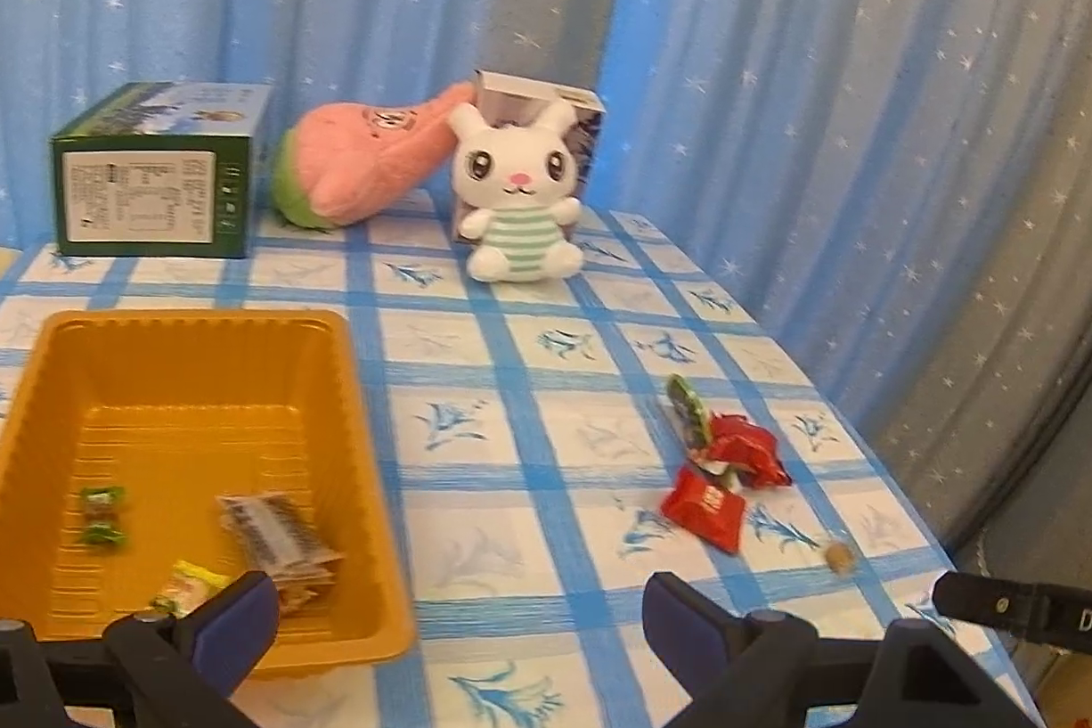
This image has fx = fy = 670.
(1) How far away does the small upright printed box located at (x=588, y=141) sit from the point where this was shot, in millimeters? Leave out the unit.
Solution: 670
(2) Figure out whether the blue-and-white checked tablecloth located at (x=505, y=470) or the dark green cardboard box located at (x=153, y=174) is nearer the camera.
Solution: blue-and-white checked tablecloth
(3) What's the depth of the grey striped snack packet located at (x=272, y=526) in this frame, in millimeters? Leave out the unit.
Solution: 347
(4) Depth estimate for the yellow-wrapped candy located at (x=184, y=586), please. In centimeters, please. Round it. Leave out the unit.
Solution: 33
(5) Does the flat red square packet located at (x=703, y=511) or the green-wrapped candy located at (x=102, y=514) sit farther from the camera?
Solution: flat red square packet
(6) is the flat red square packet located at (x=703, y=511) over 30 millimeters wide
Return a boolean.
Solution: true
